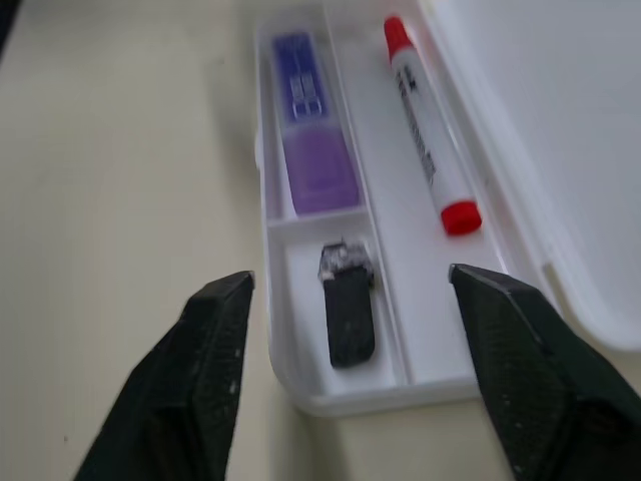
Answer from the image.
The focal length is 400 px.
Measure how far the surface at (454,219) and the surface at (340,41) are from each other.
133 millimetres
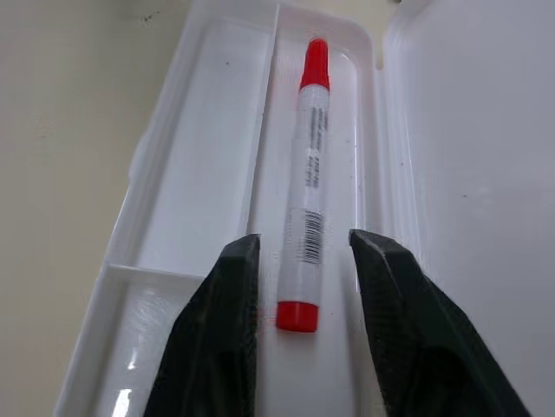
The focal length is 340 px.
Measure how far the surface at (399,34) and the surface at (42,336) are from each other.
191 millimetres
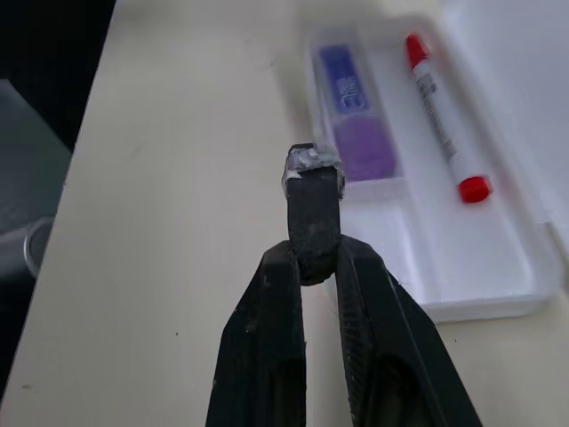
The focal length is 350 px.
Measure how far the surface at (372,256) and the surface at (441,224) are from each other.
111 millimetres
